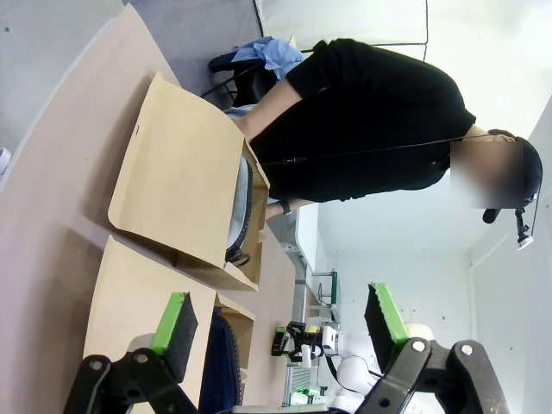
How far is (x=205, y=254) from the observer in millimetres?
414

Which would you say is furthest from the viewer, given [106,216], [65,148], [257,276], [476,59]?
[476,59]

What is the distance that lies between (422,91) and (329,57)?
244mm

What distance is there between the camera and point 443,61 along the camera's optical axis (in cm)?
280.1

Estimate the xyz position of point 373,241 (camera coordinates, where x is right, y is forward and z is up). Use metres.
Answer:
(1.452, 4.479, -0.449)

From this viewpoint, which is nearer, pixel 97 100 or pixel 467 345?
pixel 467 345

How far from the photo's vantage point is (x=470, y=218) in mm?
3600

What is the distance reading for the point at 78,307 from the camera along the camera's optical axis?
0.277m

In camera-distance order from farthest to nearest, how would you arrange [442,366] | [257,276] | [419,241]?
[419,241], [257,276], [442,366]

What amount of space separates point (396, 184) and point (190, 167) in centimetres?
61.8

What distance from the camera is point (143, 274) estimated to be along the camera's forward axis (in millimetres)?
305

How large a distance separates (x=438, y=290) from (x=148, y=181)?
4.439 m

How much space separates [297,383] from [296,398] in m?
0.152

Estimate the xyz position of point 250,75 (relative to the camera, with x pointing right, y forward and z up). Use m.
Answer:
(-0.182, 2.073, 0.967)

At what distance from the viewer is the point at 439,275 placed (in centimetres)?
401.1

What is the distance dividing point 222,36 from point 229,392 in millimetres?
2633

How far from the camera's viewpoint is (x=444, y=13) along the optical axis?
240.0 centimetres

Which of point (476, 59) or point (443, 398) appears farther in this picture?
point (476, 59)

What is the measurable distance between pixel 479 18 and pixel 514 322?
11.008 ft

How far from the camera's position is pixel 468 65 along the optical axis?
2708mm

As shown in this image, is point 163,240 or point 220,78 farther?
point 220,78

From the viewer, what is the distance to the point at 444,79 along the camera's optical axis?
26.01 inches

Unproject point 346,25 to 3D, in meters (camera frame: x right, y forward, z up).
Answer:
(0.784, 3.010, 2.085)
